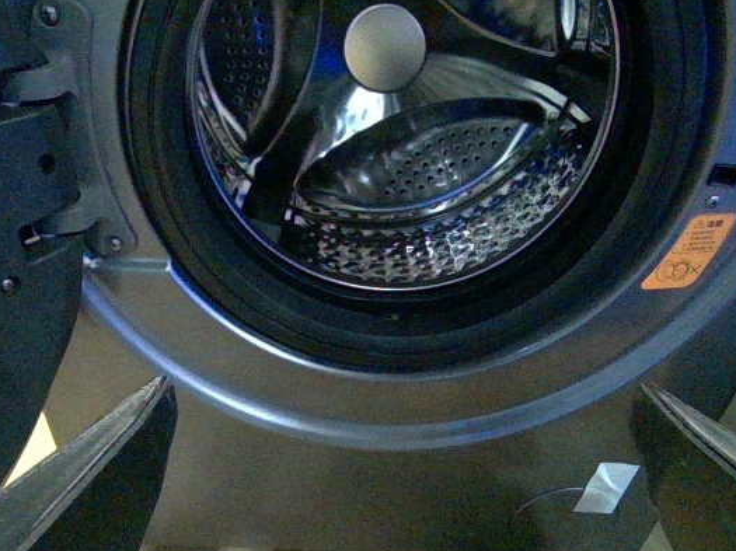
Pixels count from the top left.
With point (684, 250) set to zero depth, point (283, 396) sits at 7.7 centimetres.
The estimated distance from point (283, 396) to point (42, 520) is 43.1 centimetres.
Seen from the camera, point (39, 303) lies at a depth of 34.3 centimetres.
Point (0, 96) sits 30.3 centimetres from the camera.
